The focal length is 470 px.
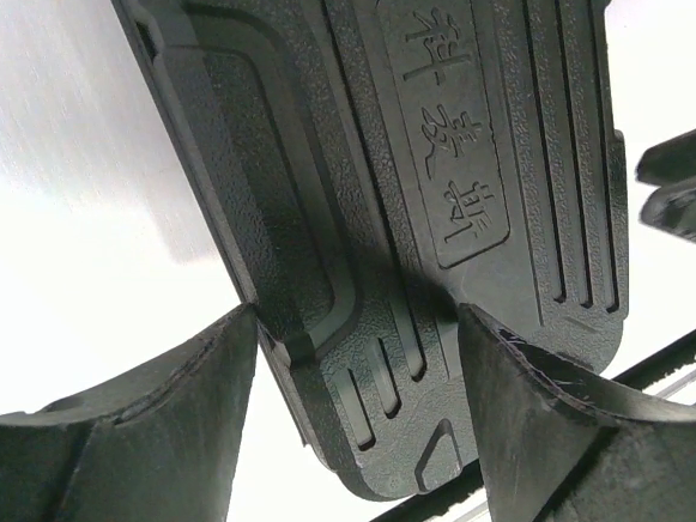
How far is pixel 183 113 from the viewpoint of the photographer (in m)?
0.109

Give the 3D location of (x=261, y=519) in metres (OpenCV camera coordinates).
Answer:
(-0.042, 0.125, 0.227)

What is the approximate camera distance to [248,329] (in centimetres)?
13.8

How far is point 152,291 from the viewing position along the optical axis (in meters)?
0.180

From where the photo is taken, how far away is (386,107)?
0.415 feet

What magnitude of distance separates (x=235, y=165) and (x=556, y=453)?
0.092 metres

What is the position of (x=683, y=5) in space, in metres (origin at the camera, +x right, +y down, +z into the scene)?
(0.173, -0.132, 0.233)

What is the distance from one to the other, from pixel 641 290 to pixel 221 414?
0.911 feet

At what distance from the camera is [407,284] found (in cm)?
14.4

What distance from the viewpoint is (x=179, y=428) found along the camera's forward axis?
0.087m

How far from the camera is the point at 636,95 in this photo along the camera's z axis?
0.778 ft

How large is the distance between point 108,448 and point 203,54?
0.280 feet

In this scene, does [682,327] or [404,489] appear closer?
[404,489]

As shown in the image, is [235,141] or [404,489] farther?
[404,489]

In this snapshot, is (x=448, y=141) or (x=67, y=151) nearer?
(x=448, y=141)

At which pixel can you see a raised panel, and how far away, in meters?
[446,114], 0.133 meters

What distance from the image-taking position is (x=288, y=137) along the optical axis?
12.0 centimetres

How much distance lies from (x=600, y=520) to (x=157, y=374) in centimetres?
7.9
